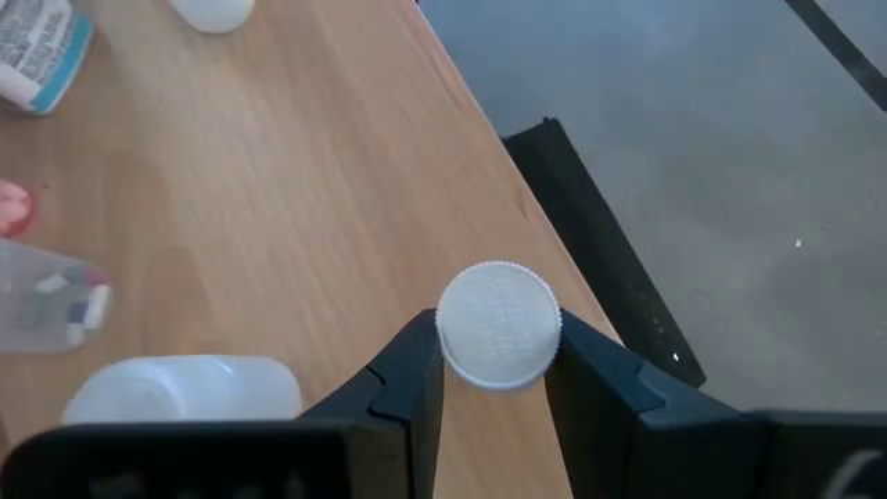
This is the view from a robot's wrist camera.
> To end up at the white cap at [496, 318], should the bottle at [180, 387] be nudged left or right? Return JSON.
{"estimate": "right"}
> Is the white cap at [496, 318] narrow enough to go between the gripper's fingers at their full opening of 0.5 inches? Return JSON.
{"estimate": false}
